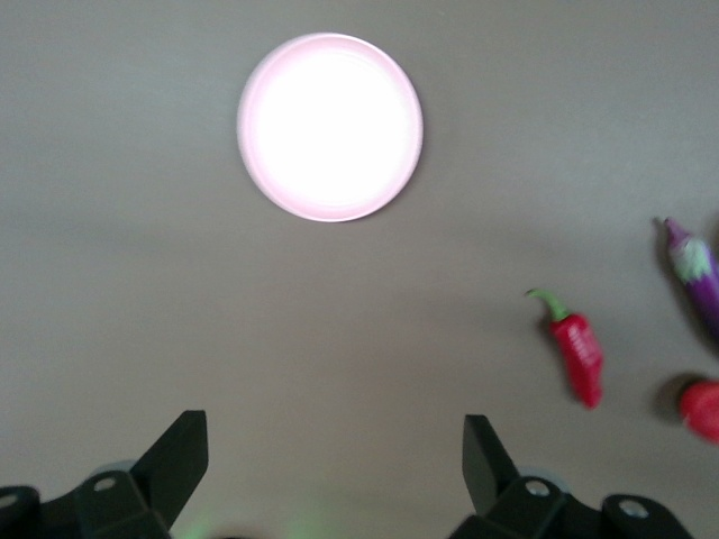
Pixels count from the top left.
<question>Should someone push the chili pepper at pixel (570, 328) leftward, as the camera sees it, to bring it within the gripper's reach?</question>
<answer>yes</answer>
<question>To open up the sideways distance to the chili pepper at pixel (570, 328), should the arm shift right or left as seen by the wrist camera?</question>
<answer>left</answer>
